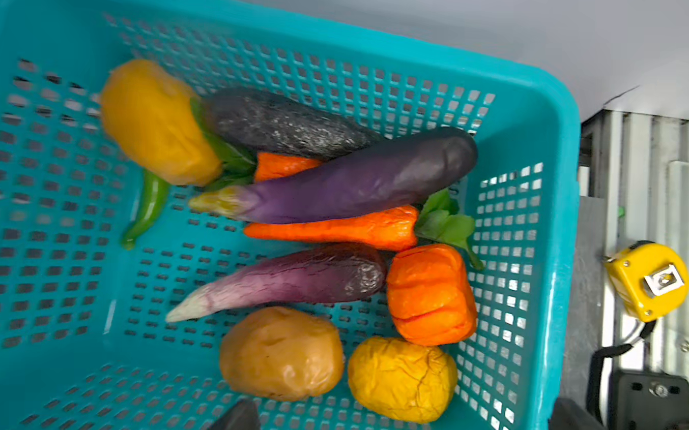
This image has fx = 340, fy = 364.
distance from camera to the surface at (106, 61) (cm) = 27.3
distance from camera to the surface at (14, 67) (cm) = 23.8
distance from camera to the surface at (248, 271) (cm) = 27.7
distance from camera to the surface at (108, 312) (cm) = 31.0
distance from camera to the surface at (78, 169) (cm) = 27.8
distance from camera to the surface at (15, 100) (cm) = 24.1
